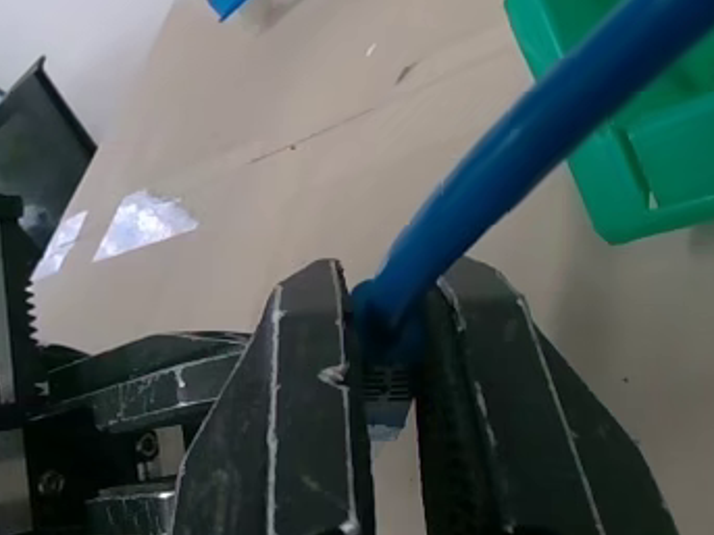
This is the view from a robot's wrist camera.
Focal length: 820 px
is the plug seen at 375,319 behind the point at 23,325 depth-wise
no

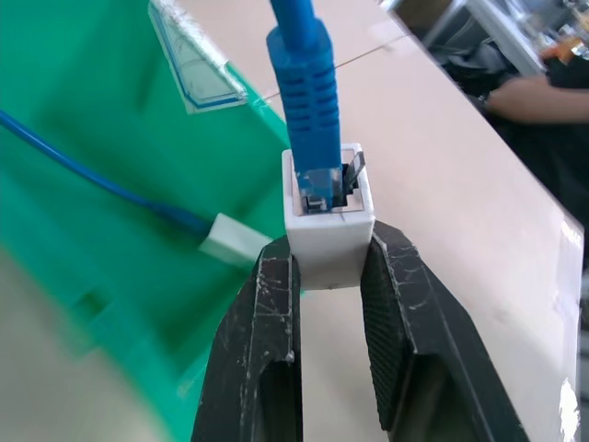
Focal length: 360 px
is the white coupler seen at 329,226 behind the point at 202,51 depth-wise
no

